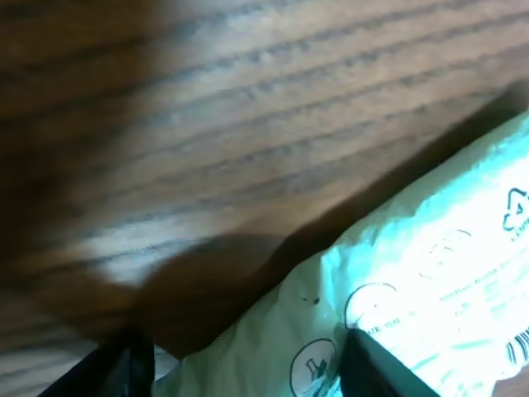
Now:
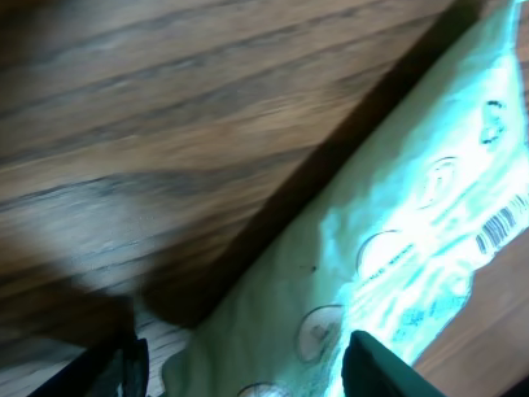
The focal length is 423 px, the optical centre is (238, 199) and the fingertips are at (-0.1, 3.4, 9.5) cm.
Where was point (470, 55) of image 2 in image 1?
[503, 142]
